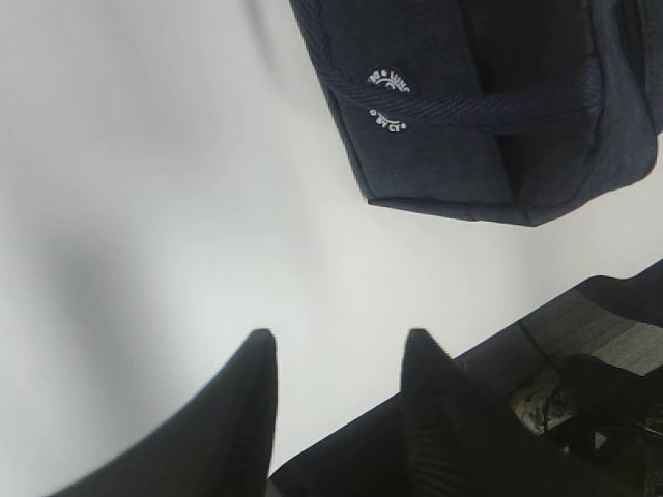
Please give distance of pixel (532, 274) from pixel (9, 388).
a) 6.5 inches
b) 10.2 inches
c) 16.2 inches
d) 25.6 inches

c)

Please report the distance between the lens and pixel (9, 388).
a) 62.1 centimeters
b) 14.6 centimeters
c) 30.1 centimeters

c)

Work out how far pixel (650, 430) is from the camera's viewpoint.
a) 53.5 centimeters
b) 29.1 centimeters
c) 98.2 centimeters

a)

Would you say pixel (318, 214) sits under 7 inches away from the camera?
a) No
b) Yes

a)

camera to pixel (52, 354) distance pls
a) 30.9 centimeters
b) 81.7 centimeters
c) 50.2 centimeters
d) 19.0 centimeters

a)

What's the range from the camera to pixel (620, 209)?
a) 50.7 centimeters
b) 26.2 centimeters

a)

